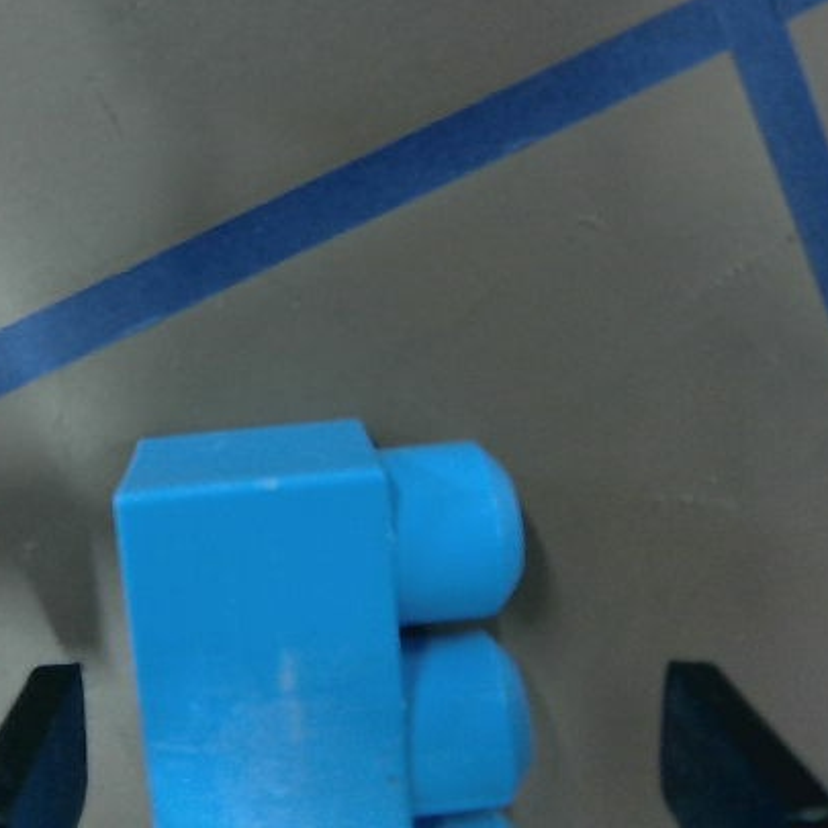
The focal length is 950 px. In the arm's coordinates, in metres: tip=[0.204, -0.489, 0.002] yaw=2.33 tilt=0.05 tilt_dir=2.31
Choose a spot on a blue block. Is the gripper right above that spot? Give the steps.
Blue block: pixel (258, 624)
Where the gripper would land: (379, 681)
Offset right in the picture ≈ -0.020 m
Offset up in the picture ≈ 0.023 m
Picture right, in the arm's axes = (cos(yaw), sin(yaw)) = (cos(2.33), sin(2.33)) = (-0.688, 0.725)
Picture up, in the arm's axes = (-sin(yaw), cos(yaw)) = (-0.725, -0.688)
Move = offset right × picture right + offset up × picture up = -0.020 × (-0.688, 0.725) + 0.023 × (-0.725, -0.688) = (-0.003, -0.030) m
Goal = tip + move = (0.204, -0.489) + (-0.003, -0.030) = (0.201, -0.519) m
Length of the move = √((-0.003)² + (-0.030)²) = 0.030 m
Lined up (within 0.02 m)? 0.030 ≥ 0.02, so no
